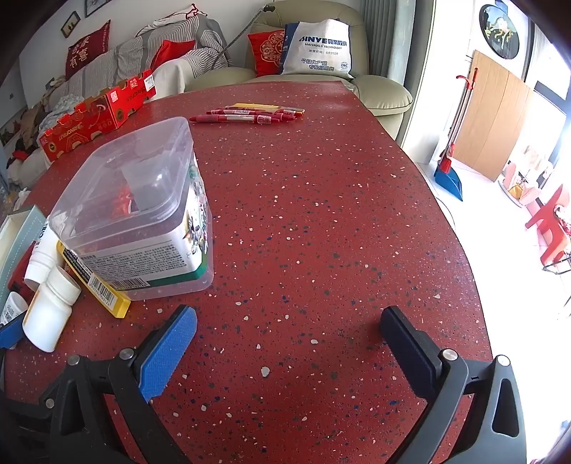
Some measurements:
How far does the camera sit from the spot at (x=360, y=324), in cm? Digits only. 11.0
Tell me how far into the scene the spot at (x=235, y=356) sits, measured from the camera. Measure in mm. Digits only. 100
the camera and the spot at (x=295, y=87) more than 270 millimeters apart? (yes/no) Yes.
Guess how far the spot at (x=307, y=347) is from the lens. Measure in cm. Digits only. 10.3
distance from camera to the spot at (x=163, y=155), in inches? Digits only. 2.8
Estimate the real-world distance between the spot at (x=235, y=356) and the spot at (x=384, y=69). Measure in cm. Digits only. 142.7
